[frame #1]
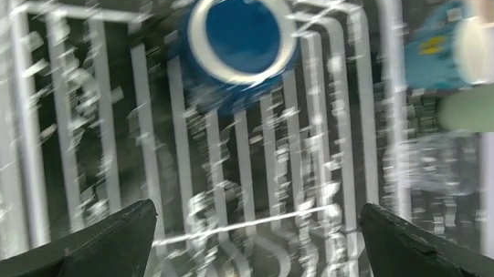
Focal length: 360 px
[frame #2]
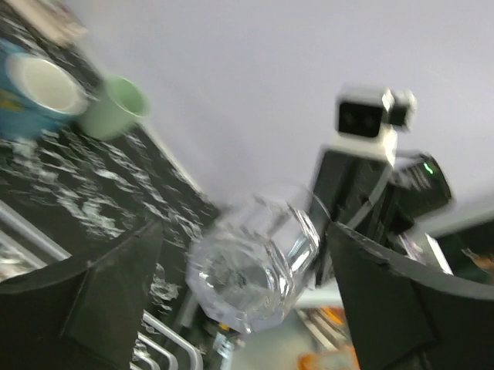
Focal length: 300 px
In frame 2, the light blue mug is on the left.
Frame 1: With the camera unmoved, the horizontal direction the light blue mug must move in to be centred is left.
